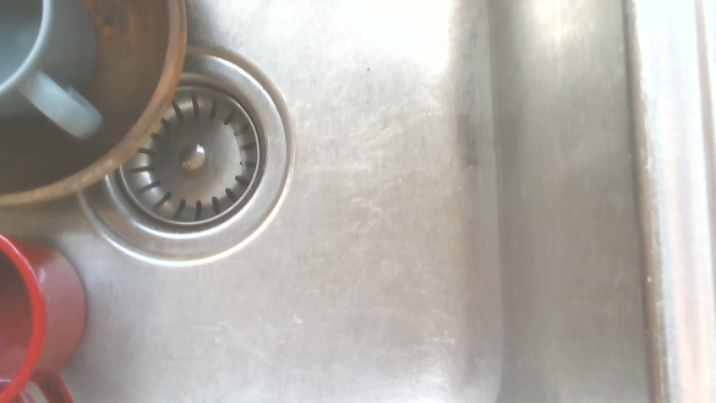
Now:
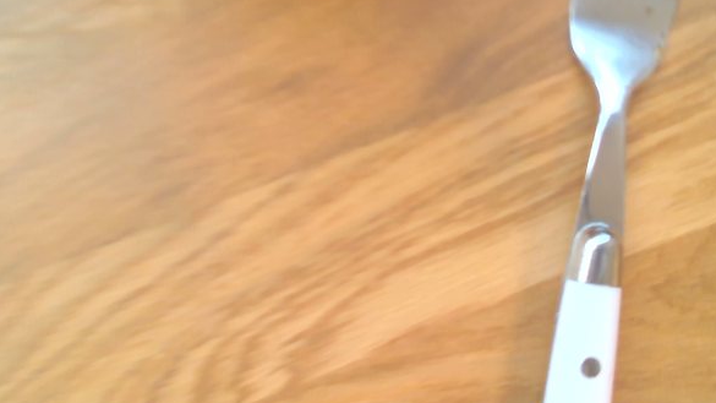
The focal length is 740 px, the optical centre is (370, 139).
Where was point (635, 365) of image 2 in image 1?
out of view
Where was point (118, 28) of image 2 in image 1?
out of view
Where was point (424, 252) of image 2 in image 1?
out of view
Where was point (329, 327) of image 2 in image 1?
out of view
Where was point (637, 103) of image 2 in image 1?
out of view
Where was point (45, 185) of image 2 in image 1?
out of view
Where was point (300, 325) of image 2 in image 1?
out of view
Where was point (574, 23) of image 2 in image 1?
out of view
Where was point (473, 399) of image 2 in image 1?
out of view
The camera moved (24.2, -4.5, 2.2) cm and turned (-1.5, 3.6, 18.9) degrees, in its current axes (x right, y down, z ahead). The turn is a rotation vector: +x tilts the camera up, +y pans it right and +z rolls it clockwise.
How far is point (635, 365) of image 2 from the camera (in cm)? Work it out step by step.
In image 1: out of view, so can't triangulate
Depth by eye ≈ 18.6 cm
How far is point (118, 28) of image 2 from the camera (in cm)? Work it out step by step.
In image 1: out of view, so can't triangulate
Depth by eye ≈ 19.0 cm
